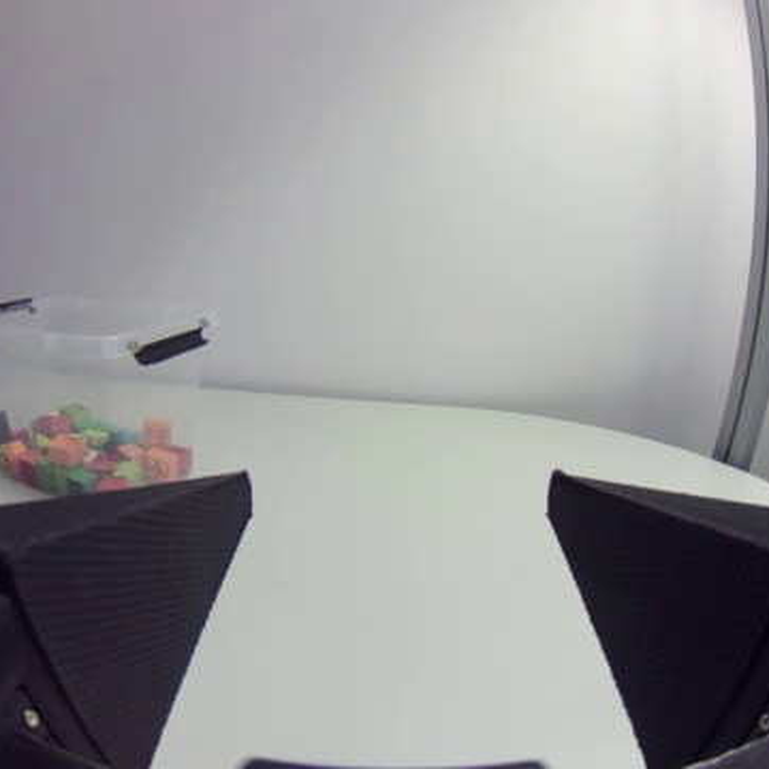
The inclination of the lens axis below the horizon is 16°.
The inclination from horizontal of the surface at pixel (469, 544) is 0°.
